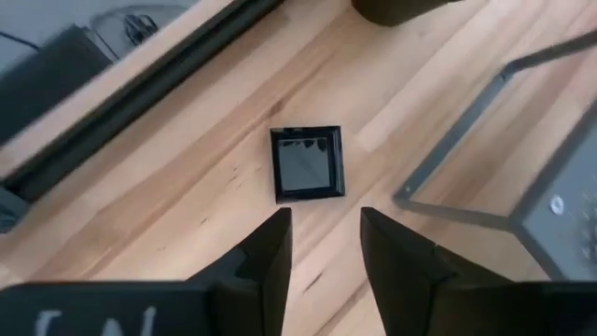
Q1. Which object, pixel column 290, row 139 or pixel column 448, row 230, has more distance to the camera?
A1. pixel column 448, row 230

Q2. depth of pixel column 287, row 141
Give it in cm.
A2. 25.8

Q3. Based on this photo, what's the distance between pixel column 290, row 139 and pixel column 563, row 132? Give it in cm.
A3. 33.8

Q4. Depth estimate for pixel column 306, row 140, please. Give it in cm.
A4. 26.2

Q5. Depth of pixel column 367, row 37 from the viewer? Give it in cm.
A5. 28.7

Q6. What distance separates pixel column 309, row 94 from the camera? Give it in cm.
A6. 27.2

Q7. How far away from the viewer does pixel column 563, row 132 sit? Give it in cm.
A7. 35.7

